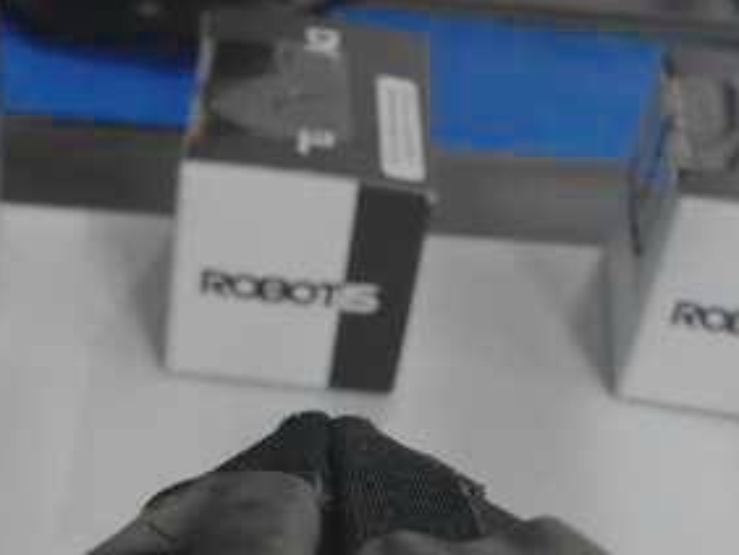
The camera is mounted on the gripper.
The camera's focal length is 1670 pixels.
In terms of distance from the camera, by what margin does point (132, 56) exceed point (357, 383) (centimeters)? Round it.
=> 39
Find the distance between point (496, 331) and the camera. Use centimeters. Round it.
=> 38
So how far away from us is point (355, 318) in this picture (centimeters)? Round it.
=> 34
